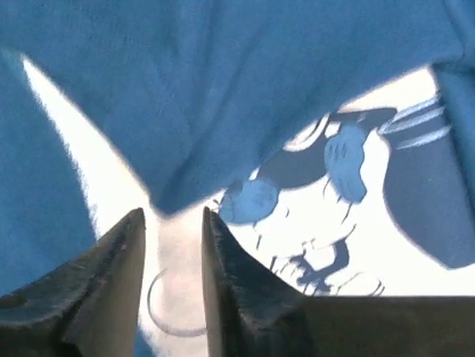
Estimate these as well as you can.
| the blue t-shirt located at (205, 24) side relative to gripper (left/right) | Right. |
| remaining fingertip advance to the blue t-shirt located at (205, 24) | 58 millimeters. |
